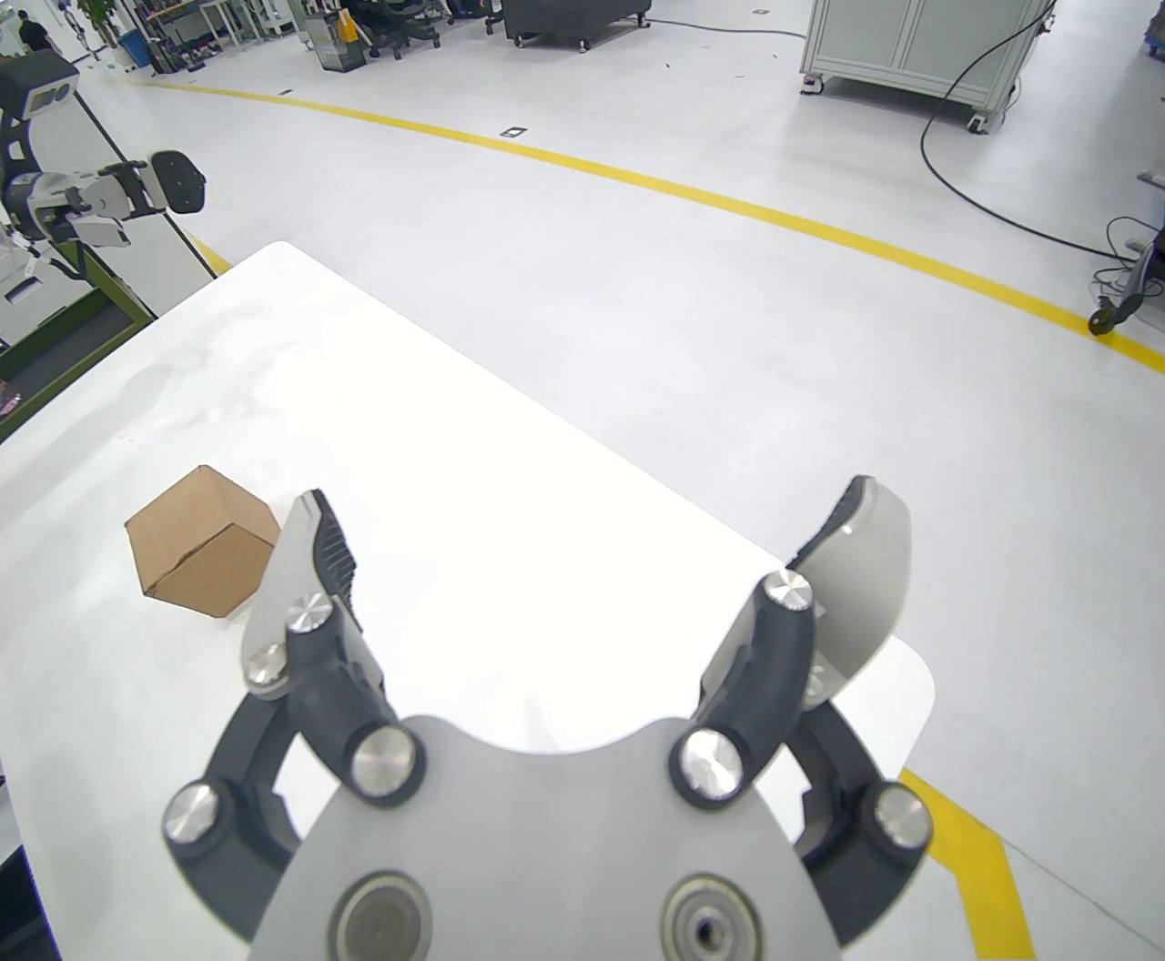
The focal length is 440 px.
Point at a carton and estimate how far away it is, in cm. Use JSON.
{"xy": [199, 545], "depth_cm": 32.0}
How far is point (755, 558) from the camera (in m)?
0.339
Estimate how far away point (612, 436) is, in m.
1.150
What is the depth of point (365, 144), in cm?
230.3
